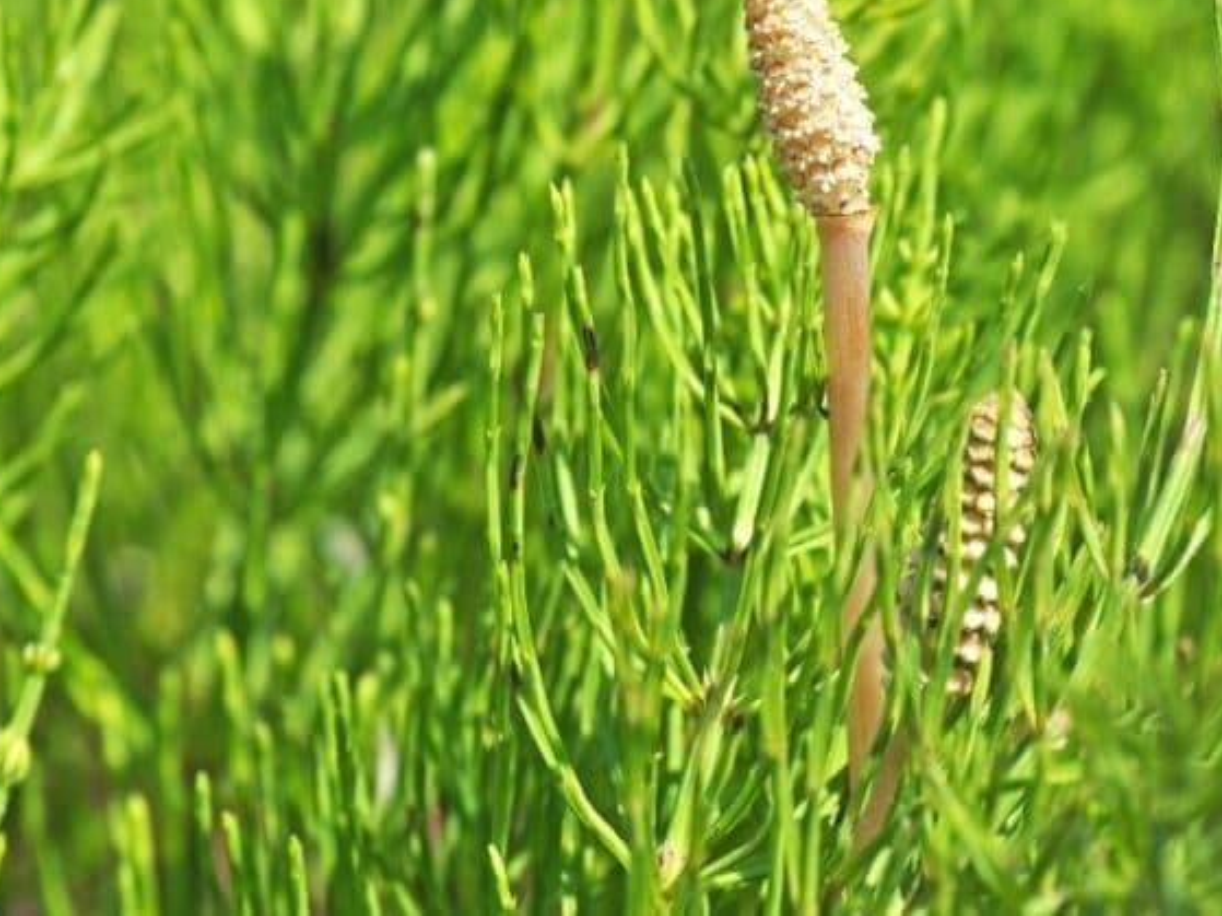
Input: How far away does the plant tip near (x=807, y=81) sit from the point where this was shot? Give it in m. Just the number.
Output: 0.454
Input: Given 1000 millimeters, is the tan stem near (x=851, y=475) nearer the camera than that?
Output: yes
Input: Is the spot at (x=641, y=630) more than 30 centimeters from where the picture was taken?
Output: yes
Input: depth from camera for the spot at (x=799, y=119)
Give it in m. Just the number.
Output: 0.454
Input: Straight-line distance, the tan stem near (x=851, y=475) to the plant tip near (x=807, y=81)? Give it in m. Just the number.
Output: 0.046
